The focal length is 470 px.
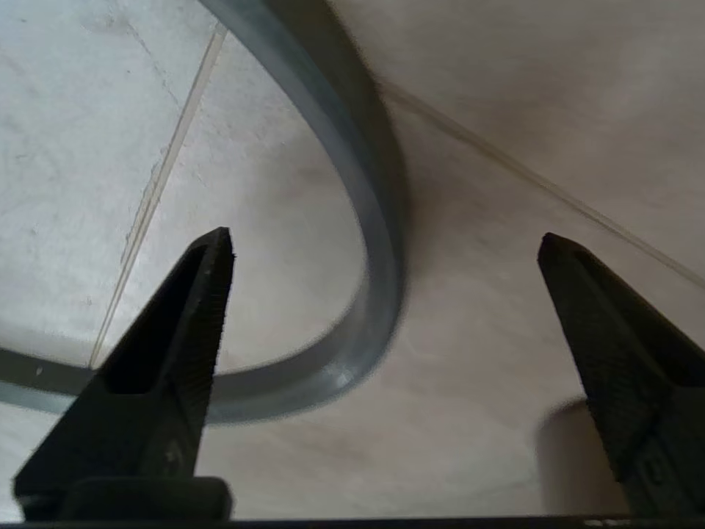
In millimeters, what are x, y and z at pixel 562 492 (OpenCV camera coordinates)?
(98, 106, 217)

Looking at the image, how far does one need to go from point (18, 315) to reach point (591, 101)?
0.238 metres

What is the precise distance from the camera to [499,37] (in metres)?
0.106

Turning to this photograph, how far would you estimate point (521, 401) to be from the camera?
23.6 centimetres

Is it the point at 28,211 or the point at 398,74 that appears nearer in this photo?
the point at 398,74

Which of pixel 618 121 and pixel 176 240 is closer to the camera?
pixel 618 121

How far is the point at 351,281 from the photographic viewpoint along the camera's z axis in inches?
6.77

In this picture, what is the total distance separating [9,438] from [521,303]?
14.85 inches

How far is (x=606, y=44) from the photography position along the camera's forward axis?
105mm

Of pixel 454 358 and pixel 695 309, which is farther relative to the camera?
pixel 454 358

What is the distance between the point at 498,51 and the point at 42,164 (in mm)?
132

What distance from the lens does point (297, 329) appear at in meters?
0.201

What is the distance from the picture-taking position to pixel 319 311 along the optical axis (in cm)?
18.9

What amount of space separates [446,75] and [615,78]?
39mm

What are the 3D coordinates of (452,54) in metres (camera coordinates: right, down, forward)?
(0.023, -0.049, 0.110)

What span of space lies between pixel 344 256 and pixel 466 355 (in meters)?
0.084

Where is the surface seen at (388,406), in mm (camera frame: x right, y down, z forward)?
(19, 77, 254)

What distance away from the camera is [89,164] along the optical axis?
0.140 meters

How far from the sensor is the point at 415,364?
0.220 metres

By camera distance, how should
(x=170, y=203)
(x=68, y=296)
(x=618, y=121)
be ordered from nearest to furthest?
(x=618, y=121), (x=170, y=203), (x=68, y=296)

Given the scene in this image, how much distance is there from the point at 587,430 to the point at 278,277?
0.510 ft

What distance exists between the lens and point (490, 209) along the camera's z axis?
0.138 m

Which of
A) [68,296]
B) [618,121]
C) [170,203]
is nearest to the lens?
[618,121]
